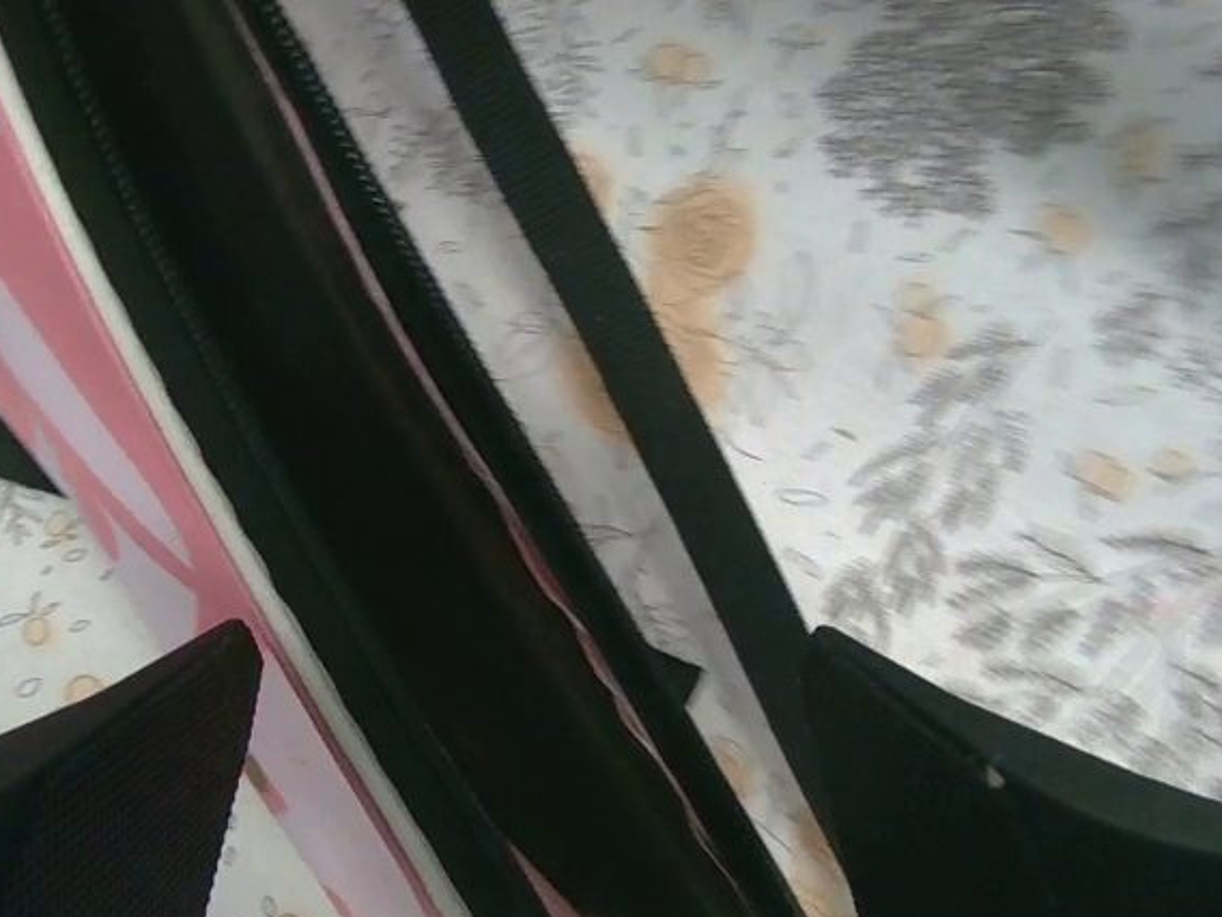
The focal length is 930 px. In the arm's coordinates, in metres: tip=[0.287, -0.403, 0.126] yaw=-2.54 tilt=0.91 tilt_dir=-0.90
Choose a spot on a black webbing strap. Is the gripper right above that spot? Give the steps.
Black webbing strap: at (506, 119)
Where the gripper would land: (573, 603)
Gap right in the image ≈ -0.020 m
Gap up in the image ≈ 0.141 m
Image right, in the arm's axes = (cos(yaw), sin(yaw)) = (cos(-2.54), sin(-2.54)) = (-0.824, -0.566)
Image up, in the arm's axes = (-sin(yaw), cos(yaw)) = (0.566, -0.824)
Move = gap right × image right + gap up × image up = -0.020 × (-0.824, -0.566) + 0.141 × (0.566, -0.824) = (0.096, -0.105) m
Goal = tip + move = (0.287, -0.403) + (0.096, -0.105) = (0.383, -0.508) m
Length of the move = √(0.096² + (-0.105)²) = 0.142 m
Lined up (within 0.02 m)? 0.142 ≥ 0.02, so no
